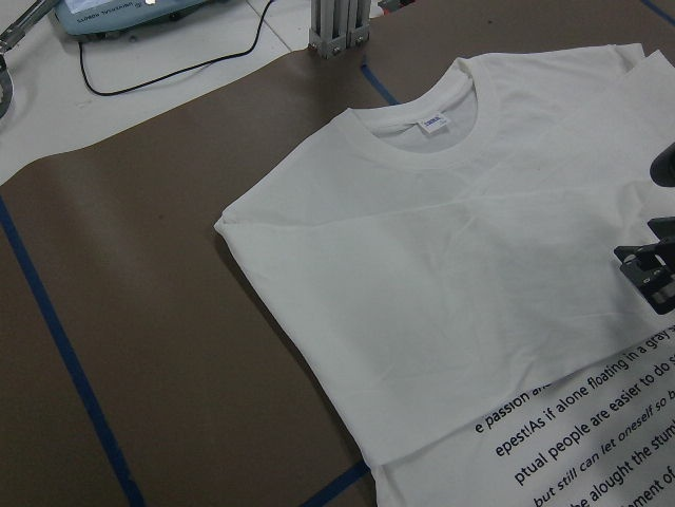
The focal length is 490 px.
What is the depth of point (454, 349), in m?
0.42
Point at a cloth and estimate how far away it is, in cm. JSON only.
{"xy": [437, 268], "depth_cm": 45.3}
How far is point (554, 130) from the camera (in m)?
0.54
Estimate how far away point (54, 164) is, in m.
0.48
